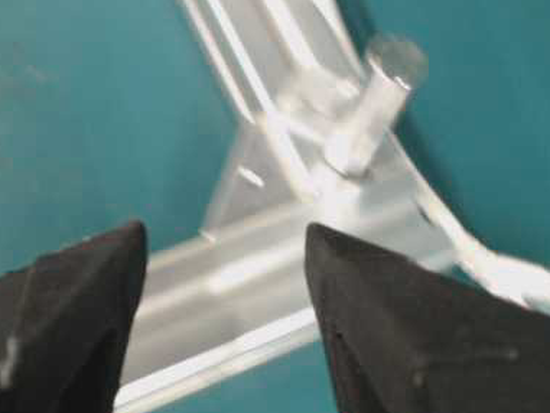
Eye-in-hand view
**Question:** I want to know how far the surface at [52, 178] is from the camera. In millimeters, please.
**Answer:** 274mm.

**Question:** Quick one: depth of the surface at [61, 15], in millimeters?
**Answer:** 297mm.

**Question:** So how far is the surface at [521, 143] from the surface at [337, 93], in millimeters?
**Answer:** 78mm.

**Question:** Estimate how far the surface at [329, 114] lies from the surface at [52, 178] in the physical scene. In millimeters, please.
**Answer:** 84mm.

